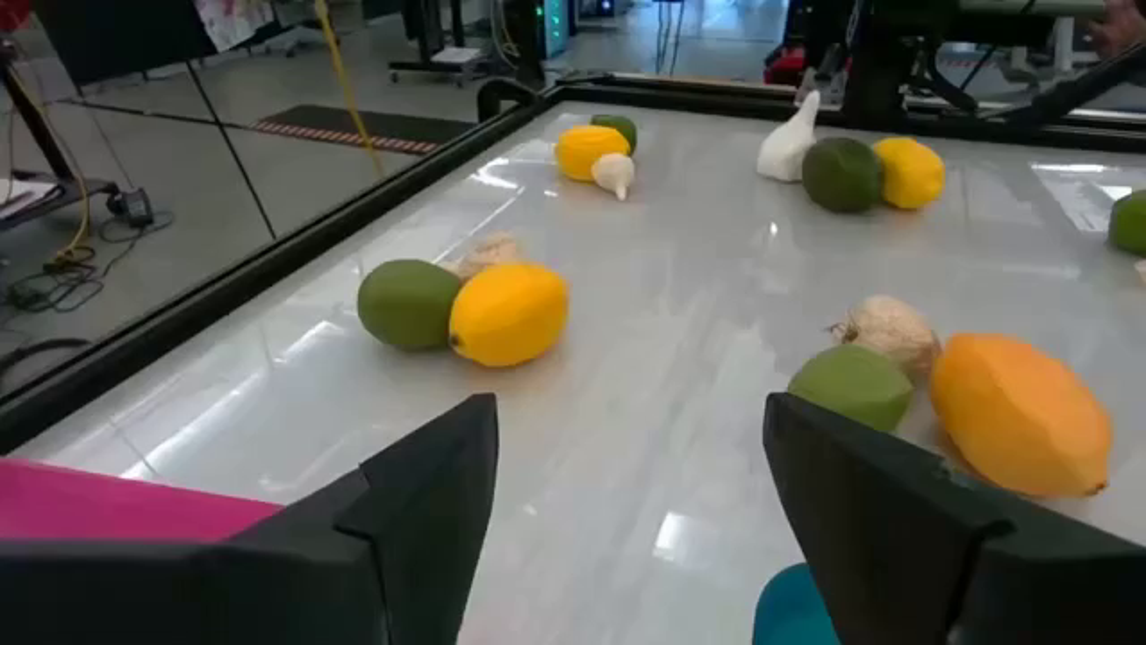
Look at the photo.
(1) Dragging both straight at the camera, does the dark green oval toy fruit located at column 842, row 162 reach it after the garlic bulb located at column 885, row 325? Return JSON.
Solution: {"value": "yes"}
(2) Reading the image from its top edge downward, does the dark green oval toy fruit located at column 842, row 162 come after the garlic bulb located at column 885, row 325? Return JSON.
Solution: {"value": "no"}
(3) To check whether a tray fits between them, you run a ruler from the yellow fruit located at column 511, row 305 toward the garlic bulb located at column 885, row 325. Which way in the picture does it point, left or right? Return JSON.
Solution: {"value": "right"}
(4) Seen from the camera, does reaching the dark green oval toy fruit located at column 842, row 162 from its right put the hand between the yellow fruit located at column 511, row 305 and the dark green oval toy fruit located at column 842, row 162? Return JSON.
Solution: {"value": "no"}
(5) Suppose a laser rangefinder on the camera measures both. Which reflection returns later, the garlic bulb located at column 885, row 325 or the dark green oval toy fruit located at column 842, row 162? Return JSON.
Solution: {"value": "the dark green oval toy fruit"}
